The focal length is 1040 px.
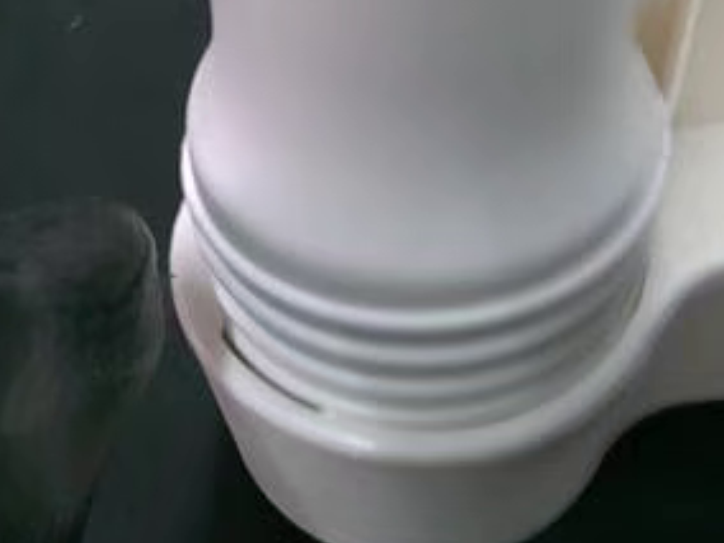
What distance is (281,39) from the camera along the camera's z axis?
0.08 meters

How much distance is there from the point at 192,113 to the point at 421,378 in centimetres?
3.3

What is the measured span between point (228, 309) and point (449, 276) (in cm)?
2.9

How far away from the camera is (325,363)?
0.10 meters

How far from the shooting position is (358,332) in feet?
0.31

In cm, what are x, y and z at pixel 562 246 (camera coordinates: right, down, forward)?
(1.7, -0.2, 9.1)

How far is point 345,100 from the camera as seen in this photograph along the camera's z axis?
8.0 cm

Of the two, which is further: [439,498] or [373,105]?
[439,498]

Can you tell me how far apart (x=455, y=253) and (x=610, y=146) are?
0.02 meters

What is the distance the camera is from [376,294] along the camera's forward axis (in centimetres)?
9.2

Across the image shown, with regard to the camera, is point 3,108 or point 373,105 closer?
point 373,105

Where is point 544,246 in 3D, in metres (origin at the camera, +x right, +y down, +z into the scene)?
(0.016, -0.002, 0.090)

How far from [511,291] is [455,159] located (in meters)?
0.01

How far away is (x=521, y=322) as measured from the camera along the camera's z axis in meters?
0.09

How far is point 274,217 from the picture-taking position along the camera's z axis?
0.09m

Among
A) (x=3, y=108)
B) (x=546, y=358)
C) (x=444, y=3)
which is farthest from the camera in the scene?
(x=3, y=108)

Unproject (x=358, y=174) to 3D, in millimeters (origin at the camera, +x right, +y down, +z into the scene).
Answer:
(0, -8, 85)

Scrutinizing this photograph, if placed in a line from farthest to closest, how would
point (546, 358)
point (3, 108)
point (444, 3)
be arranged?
point (3, 108), point (546, 358), point (444, 3)

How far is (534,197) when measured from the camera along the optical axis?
0.09 metres

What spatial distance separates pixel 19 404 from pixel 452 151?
0.04 metres

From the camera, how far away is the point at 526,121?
3.24 inches

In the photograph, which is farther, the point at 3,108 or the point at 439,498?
the point at 3,108

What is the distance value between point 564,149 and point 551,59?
10 millimetres
